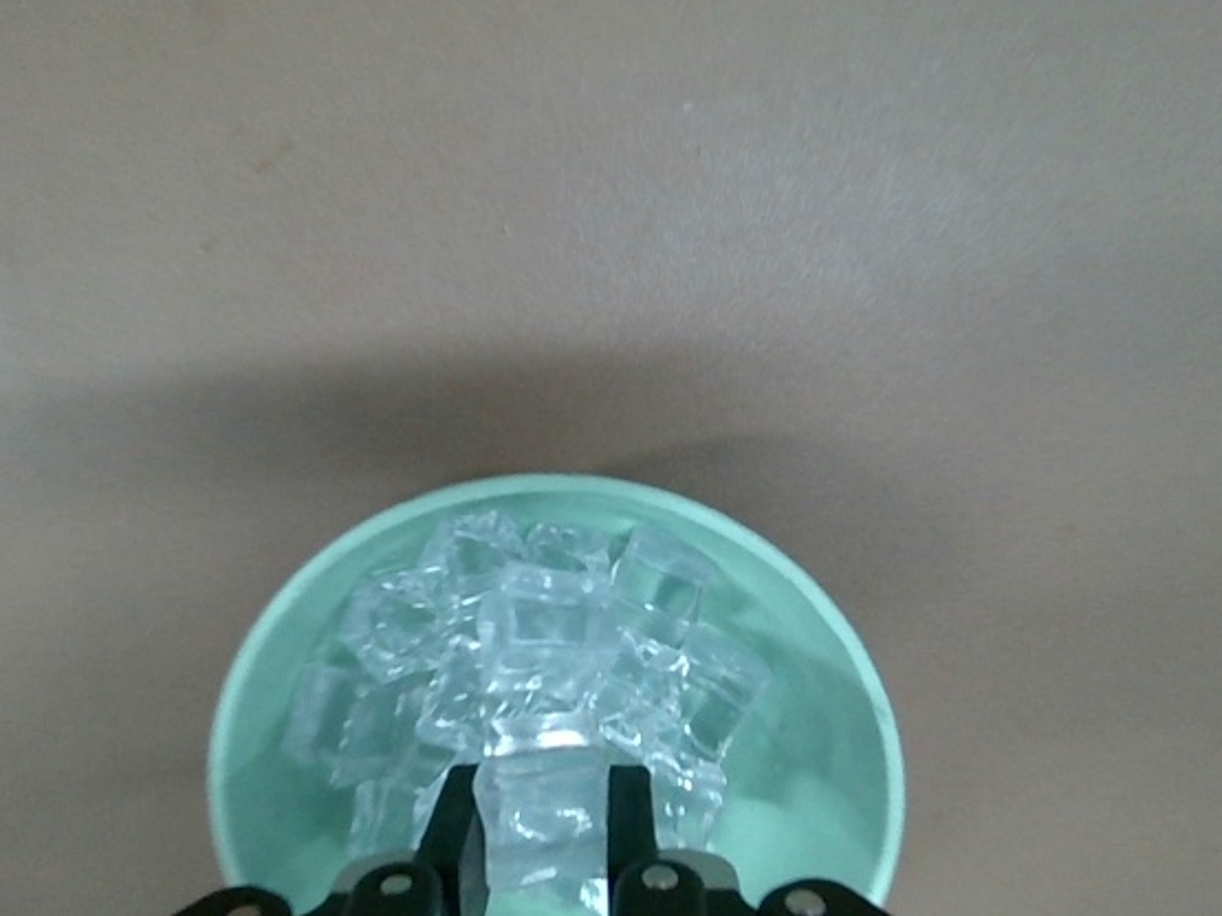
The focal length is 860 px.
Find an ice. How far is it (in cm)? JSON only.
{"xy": [659, 575], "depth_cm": 18.4}
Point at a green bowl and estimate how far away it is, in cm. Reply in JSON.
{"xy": [815, 798], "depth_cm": 18.2}
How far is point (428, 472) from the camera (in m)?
0.206
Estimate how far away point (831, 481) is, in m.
0.204
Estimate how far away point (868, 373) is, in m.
0.199
